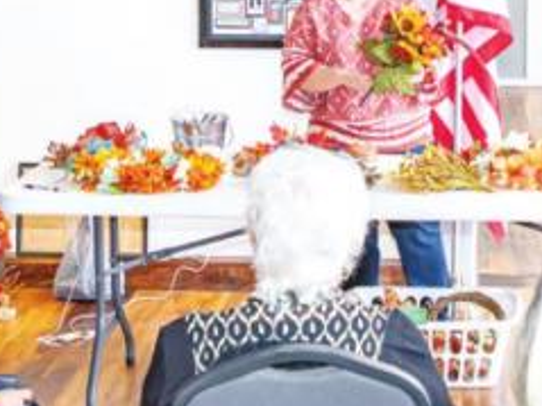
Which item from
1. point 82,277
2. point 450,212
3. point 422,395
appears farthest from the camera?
point 82,277

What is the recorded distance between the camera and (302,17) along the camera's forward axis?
5.13 meters

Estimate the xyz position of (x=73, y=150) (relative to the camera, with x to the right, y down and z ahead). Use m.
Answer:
(-0.59, -0.16, 4.95)

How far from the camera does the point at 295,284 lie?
2663 millimetres

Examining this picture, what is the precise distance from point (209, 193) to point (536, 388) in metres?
3.01

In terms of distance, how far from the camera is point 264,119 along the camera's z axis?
6.66 metres

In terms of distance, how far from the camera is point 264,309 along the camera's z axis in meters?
2.61

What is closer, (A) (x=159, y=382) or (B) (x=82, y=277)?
(A) (x=159, y=382)

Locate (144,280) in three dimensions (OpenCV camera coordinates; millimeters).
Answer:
(-517, 314, 6707)

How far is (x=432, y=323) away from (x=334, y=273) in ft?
7.60

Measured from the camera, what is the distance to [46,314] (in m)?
6.20

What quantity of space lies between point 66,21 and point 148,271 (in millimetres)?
1081

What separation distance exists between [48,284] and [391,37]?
8.07 feet

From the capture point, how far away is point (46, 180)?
193 inches

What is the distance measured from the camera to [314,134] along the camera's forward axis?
4901 millimetres

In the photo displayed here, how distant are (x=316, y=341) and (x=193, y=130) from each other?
244 centimetres

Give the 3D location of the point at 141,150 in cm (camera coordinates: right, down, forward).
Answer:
(-38, -16, 487)

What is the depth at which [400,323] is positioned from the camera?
2.59 m

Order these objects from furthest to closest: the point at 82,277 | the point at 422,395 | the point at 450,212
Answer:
the point at 82,277 > the point at 450,212 > the point at 422,395

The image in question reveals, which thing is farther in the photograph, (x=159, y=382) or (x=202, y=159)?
(x=202, y=159)

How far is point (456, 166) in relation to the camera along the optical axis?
15.4 ft

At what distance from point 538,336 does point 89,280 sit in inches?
185
